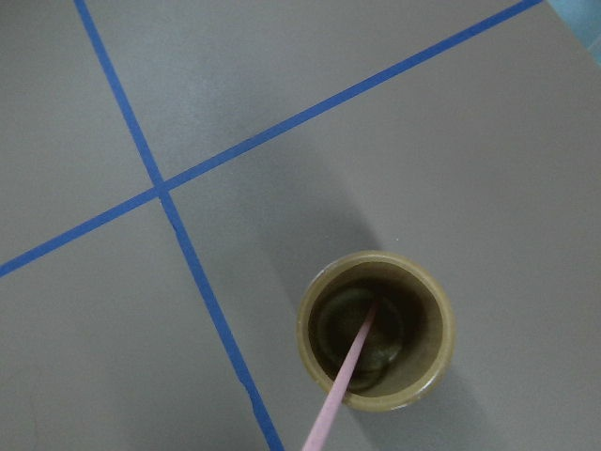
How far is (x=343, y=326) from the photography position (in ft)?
1.11

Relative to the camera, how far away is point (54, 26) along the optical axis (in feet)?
1.44

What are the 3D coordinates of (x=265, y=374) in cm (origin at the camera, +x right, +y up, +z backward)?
(-2.9, -11.9, -34.5)

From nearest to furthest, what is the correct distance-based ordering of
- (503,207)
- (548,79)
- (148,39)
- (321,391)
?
1. (321,391)
2. (503,207)
3. (548,79)
4. (148,39)

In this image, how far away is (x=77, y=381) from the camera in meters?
0.35

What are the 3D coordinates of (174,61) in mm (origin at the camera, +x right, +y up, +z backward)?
(-123, 157, -419)

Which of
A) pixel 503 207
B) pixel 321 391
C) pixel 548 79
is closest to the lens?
pixel 321 391

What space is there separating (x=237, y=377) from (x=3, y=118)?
1.096 ft

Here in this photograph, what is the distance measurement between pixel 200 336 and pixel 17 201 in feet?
0.70

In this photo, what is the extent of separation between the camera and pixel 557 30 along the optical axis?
395 mm

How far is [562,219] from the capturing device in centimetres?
35.5

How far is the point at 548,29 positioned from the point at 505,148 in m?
0.13

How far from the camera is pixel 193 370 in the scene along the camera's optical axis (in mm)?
350

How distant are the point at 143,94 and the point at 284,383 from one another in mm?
293

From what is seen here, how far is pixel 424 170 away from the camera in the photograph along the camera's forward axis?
0.37 meters

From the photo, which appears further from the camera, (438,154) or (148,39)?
(148,39)

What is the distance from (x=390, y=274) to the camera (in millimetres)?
270

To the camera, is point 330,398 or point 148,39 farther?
point 148,39

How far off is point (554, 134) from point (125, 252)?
0.38m

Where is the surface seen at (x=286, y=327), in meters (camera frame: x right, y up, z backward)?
(-0.012, -0.084, -0.352)

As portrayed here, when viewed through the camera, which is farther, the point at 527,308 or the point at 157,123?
the point at 157,123

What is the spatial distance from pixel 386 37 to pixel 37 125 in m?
0.34

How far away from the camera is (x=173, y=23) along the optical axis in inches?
16.90
